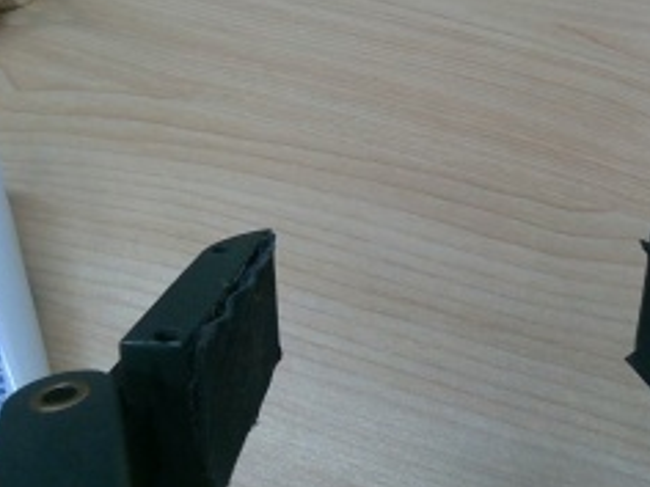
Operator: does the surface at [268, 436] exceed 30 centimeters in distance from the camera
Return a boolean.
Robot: False
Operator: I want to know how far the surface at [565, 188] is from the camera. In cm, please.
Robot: Close to 18.3 centimeters.
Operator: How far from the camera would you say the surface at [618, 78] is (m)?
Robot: It's about 0.211 meters away.
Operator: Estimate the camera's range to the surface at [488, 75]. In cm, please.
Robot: Approximately 22.0 centimeters.
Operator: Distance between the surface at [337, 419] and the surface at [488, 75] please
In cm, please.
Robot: I get 14.1 centimeters.
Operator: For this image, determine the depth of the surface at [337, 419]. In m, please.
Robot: About 0.149 meters from the camera.
